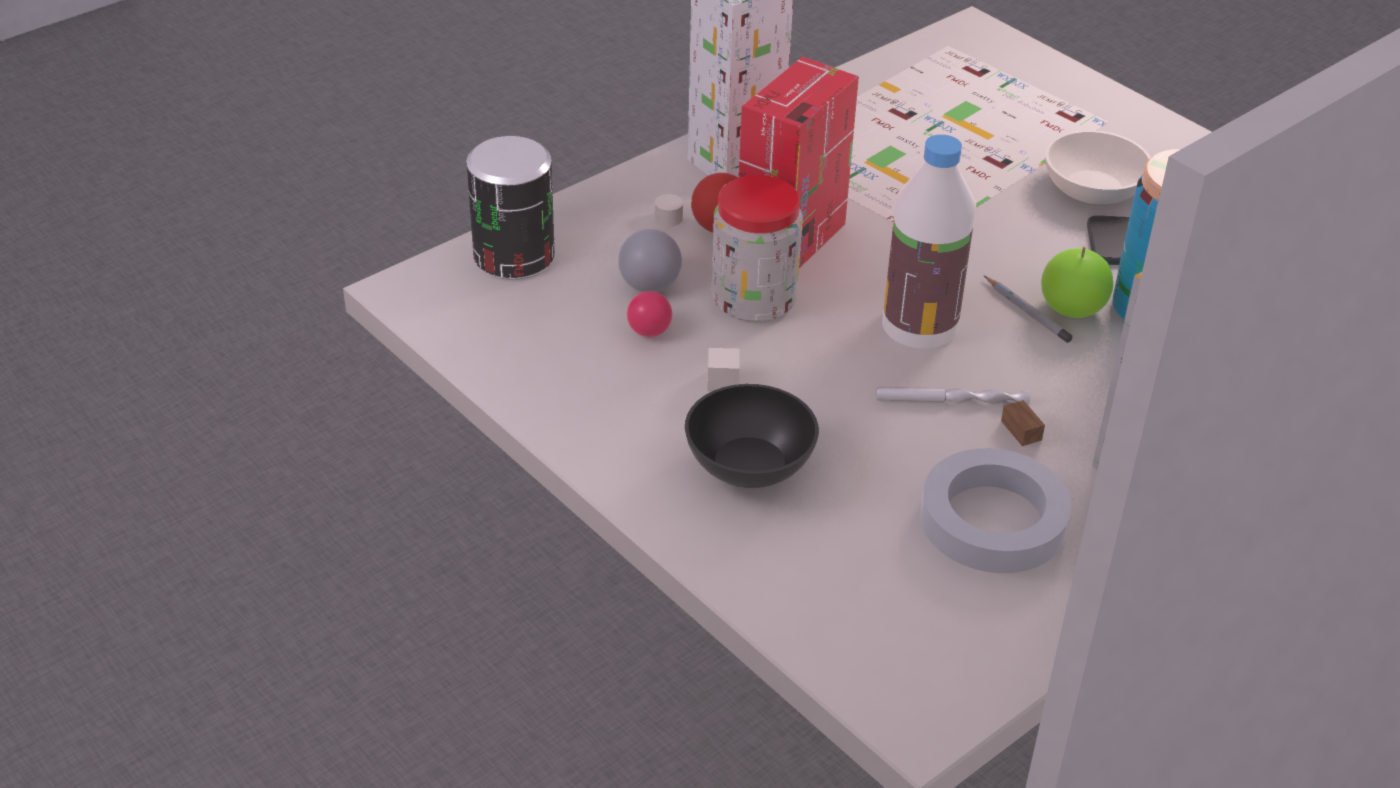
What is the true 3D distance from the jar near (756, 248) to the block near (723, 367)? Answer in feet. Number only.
0.4
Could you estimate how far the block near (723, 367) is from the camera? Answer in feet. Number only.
5.0
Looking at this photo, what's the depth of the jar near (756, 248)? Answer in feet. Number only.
5.1
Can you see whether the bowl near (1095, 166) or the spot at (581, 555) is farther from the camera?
spot at (581, 555)
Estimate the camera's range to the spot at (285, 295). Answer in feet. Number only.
8.6
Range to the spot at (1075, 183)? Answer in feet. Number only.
5.6
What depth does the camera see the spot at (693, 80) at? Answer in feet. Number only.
5.7
